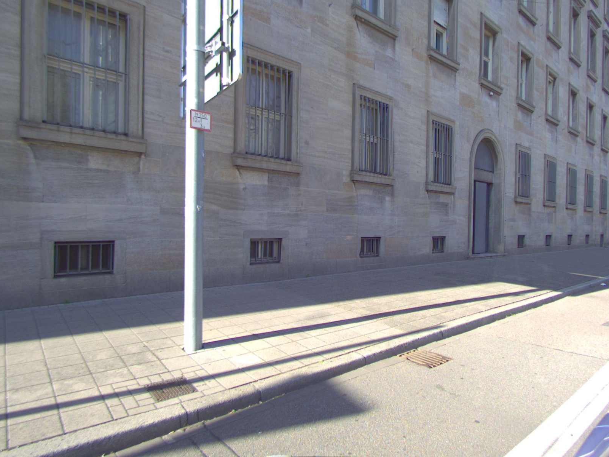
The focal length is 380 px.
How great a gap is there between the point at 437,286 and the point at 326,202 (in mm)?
3152

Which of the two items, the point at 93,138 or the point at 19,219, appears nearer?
the point at 19,219

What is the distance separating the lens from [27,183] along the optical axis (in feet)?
18.2

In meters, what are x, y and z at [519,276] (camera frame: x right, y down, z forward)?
(5.75, 1.22, 9.91)

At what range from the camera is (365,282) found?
817cm

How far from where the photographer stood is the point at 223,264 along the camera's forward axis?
750 cm

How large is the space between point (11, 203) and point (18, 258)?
759 mm

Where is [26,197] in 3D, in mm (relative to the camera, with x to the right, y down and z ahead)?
(-3985, -429, 5561)

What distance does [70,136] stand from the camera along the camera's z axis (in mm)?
5805

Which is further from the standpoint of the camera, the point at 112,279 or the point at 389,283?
the point at 389,283

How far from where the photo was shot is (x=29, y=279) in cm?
560

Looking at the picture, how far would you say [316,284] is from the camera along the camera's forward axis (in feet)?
25.7

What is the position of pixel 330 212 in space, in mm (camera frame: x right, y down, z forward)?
(659, -374, 9266)

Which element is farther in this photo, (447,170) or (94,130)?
(447,170)

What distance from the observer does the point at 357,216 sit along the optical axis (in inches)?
386

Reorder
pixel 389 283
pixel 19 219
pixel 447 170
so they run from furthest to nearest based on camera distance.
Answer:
pixel 447 170, pixel 389 283, pixel 19 219

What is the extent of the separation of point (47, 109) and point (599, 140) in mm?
28514

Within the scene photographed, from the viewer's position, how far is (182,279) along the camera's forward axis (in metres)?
6.99

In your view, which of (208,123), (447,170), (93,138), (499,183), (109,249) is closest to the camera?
(208,123)

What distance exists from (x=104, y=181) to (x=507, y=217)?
14.7 m

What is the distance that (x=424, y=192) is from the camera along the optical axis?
1165 centimetres

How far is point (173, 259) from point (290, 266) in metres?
2.66

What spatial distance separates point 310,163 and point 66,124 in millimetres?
4783
